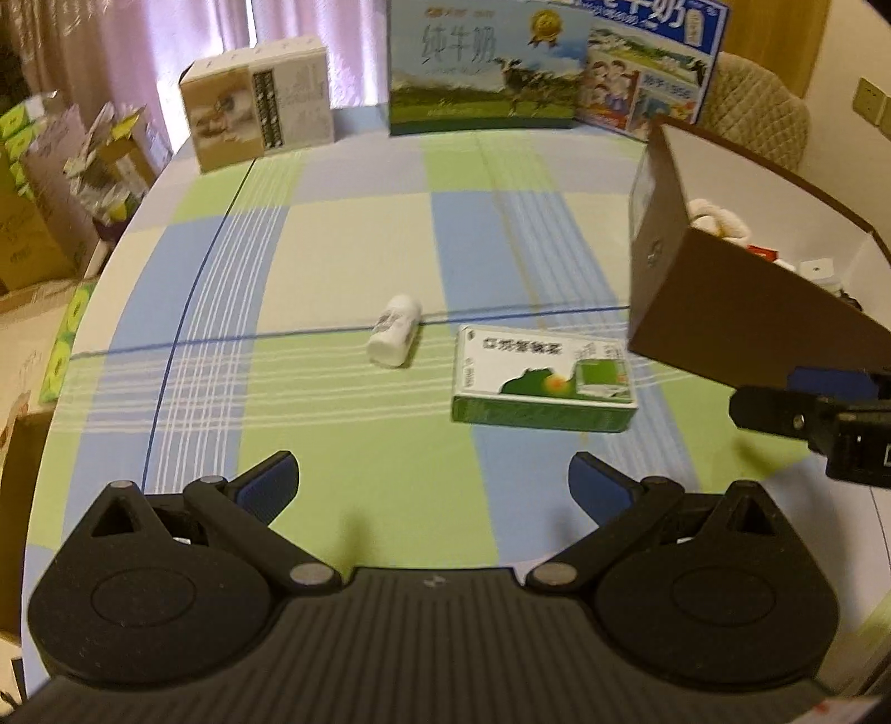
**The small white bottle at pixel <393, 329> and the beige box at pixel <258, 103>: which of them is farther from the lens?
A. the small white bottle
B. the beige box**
B. the beige box

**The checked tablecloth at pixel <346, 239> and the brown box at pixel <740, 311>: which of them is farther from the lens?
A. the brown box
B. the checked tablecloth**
B. the checked tablecloth

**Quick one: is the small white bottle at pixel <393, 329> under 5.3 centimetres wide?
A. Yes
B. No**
A. Yes

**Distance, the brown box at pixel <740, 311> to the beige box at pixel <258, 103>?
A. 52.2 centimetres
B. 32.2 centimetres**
A. 52.2 centimetres

